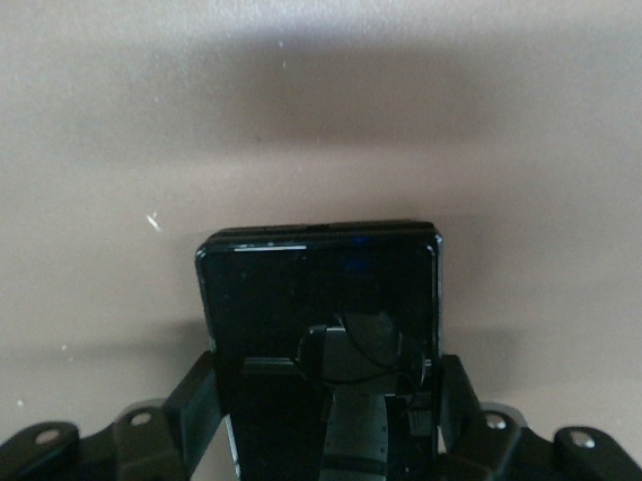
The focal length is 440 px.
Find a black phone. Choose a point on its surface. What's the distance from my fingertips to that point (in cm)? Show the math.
Where the fingertips would meet: pixel (335, 371), depth ≈ 16.4 cm
Black phone: pixel (307, 303), depth ≈ 12.8 cm
Ahead = object depth − fingertip depth = 12.8 − 16.4 = -3.6 cm
Right of the fingertips ≈ -0.6 cm
Down from the fingertips ≈ -3.3 cm
Distance = √(ahead² + right² + down²) = √((-3.6)² + (-0.6)² + (-3.3)²) = 4.9 cm
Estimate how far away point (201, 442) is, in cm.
13.0
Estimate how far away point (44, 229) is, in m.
0.13
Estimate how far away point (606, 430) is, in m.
0.17
